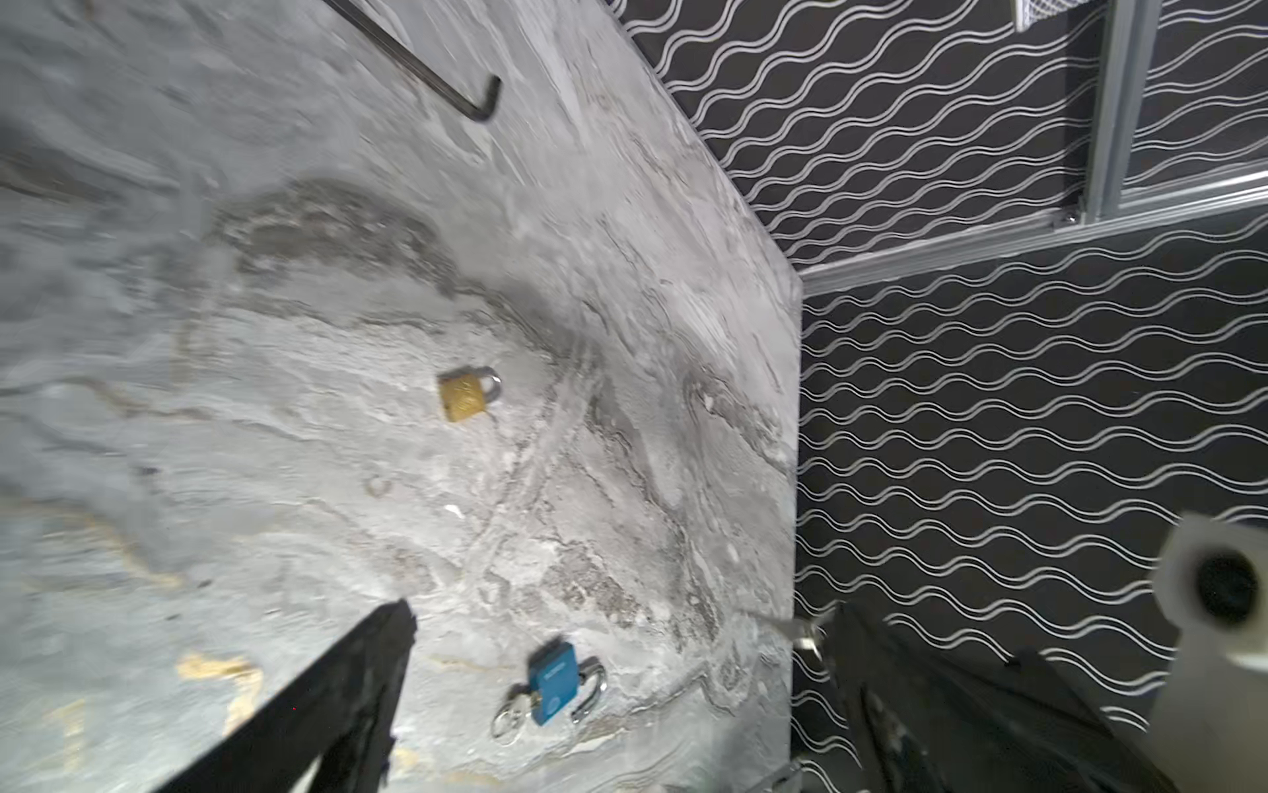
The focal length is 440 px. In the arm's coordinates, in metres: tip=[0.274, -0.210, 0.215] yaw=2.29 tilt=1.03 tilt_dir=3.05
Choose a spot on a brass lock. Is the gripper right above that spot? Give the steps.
Brass lock: pixel (464, 394)
Where the gripper would land: (304, 527)
Error right in the image ≈ 0.076 m
Error up in the image ≈ 0.067 m
Image right, in the arm's axes = (cos(yaw), sin(yaw)) = (cos(2.29), sin(2.29)) = (-0.659, 0.752)
Image up, in the arm's axes = (-sin(yaw), cos(yaw)) = (-0.752, -0.659)
Move = error right × image right + error up × image up = 0.076 × (-0.659, 0.752) + 0.067 × (-0.752, -0.659) = (-0.100, 0.013) m
New position = tip + move = (0.274, -0.210) + (-0.100, 0.013) = (0.174, -0.197) m
Length of the move = √((-0.100)² + 0.013²) = 0.101 m
Lined up (within 0.02 m)? 0.101 ≥ 0.02, so no
